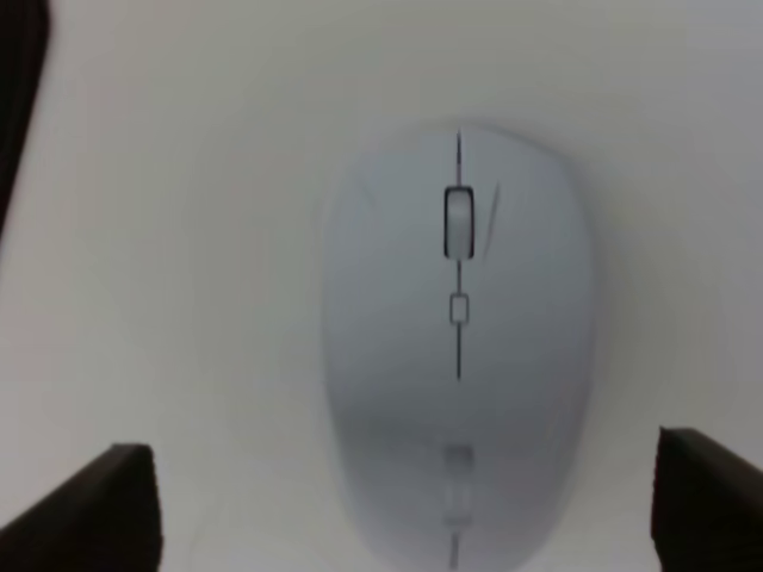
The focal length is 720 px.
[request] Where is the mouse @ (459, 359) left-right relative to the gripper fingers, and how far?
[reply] Right by 0.7 in.
